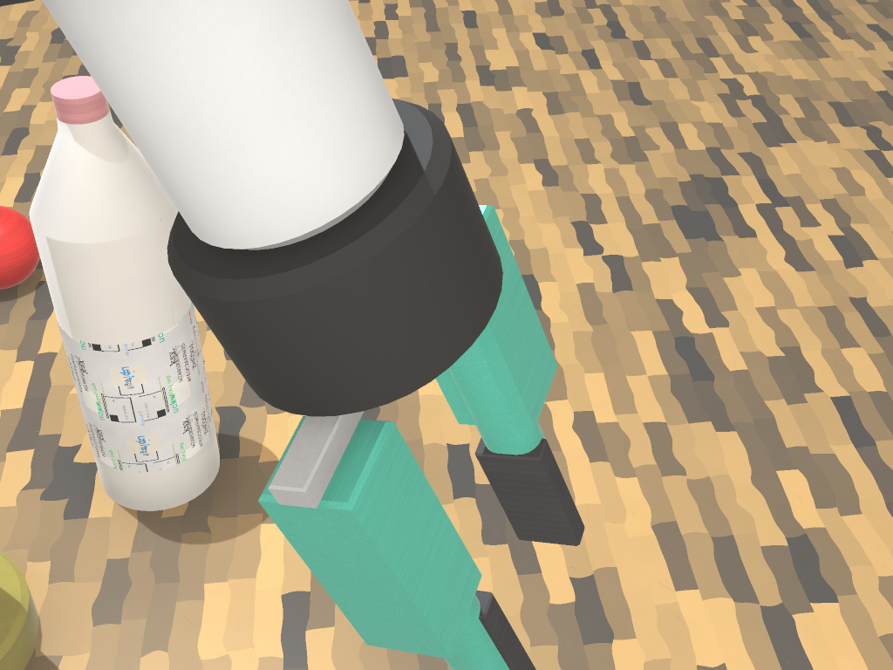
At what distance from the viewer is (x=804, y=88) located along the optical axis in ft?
4.372

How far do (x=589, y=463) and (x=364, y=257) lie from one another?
2.195 feet

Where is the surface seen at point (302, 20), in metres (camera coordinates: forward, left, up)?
(0.167, 0.022, 0.048)

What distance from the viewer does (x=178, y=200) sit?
187mm

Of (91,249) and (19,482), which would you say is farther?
(19,482)

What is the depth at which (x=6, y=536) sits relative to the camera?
770 millimetres

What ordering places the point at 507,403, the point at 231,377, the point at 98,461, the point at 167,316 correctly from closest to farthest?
1. the point at 507,403
2. the point at 167,316
3. the point at 98,461
4. the point at 231,377

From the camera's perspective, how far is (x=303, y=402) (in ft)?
0.672

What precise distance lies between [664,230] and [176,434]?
547mm

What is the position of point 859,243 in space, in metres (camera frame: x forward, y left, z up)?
(1.069, -0.404, 0.089)

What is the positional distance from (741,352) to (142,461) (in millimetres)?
502

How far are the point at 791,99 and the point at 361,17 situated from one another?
0.580 meters

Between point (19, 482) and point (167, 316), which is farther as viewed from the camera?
point (19, 482)

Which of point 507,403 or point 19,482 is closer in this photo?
point 507,403

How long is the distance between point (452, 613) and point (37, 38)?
4.526ft

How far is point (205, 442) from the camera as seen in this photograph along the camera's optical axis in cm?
78.7

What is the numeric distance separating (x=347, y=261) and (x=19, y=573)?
605mm

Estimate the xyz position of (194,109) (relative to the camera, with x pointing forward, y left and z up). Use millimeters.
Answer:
(168, 39, 35)

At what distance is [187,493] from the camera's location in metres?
0.792

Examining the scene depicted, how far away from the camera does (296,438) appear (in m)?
0.209

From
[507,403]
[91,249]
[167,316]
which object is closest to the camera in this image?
[507,403]

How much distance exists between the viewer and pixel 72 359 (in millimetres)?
718

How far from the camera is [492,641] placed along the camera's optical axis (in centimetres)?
26.1
